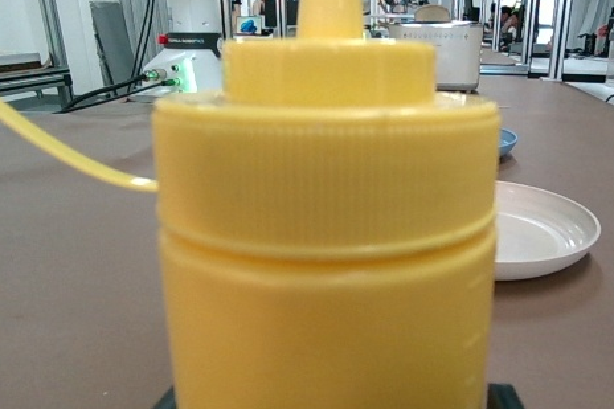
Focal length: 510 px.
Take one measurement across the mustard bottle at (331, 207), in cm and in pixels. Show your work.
True span ≈ 6.2 cm
Endpoints: (159, 207), (492, 207)
Span in pixels = 492 - 159 = 333 px
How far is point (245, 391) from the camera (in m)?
0.09
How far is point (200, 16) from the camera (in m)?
1.14
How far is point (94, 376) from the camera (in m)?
0.27
